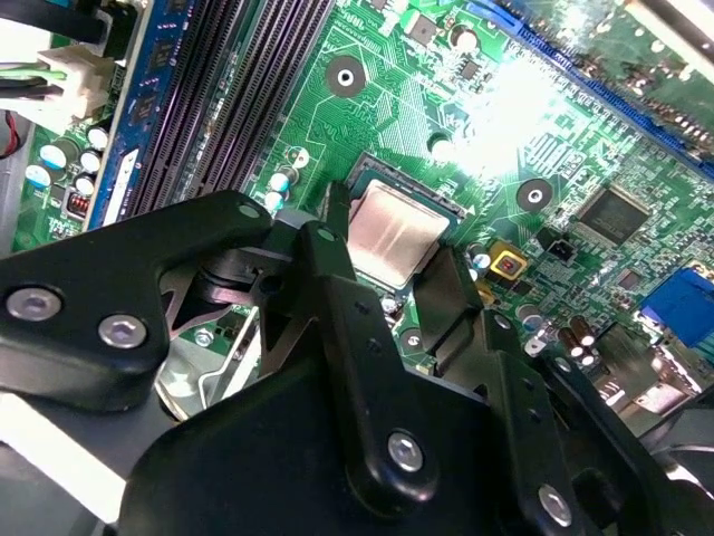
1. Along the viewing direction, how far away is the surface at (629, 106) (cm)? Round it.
The surface at (629, 106) sits about 12 cm away.
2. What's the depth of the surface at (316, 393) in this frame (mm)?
That's 73 mm.
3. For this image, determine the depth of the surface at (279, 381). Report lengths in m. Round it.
It's 0.07 m away.
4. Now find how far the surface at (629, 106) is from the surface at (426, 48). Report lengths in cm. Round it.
About 6 cm, straight-line.
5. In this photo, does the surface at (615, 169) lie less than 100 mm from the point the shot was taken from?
Nope
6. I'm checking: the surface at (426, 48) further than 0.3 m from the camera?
Nope
